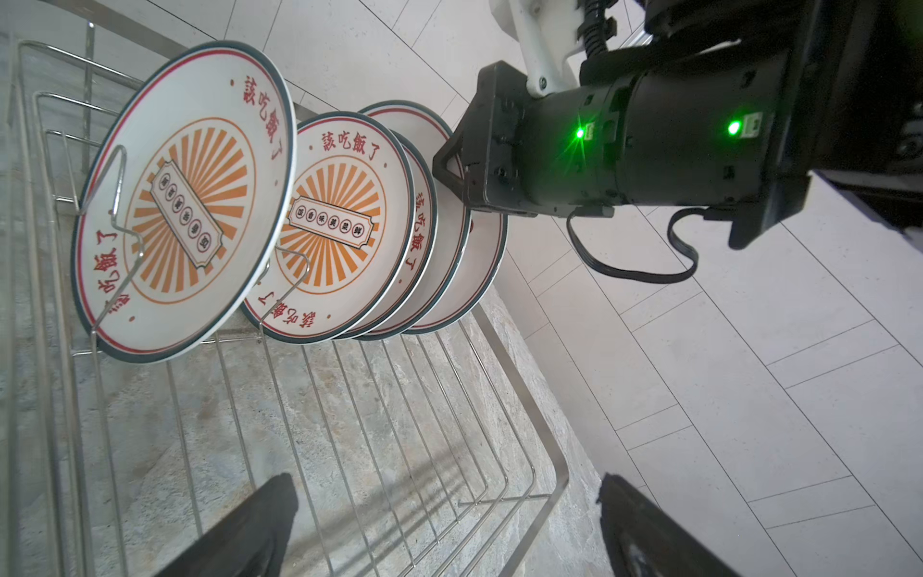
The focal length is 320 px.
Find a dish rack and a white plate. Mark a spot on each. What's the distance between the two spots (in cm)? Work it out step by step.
Dish rack: pixel (405, 429), depth ≈ 33.8 cm
White plate: pixel (203, 129), depth ≈ 20.4 cm
Offset across the image ≈ 25.1 cm
Depth offset = 33.8 − 20.4 = 13.4 cm
Straight-line distance = √(offset across the image² + depth offset²) = √(25.1² + 13.4²) = 28.5 cm
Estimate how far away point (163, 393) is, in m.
0.216
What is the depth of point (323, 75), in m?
0.434
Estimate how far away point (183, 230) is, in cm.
19.4
